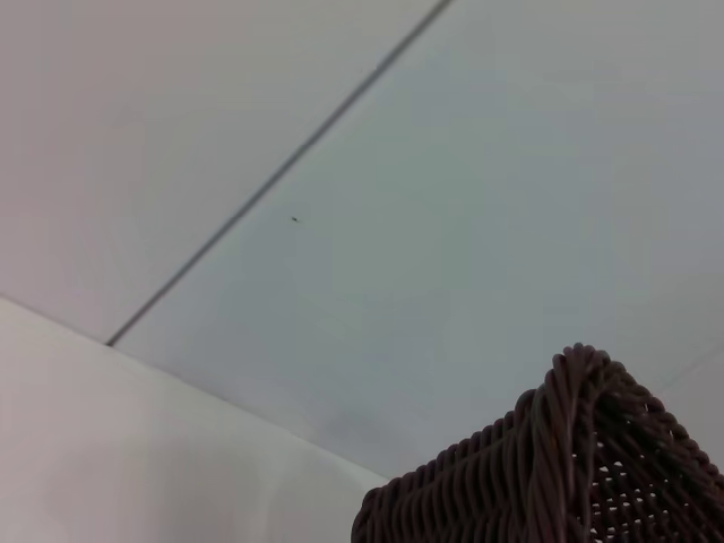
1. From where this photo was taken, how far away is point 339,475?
approx. 505 mm
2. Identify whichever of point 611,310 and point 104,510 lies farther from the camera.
point 611,310
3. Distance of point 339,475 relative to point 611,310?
approx. 229 mm
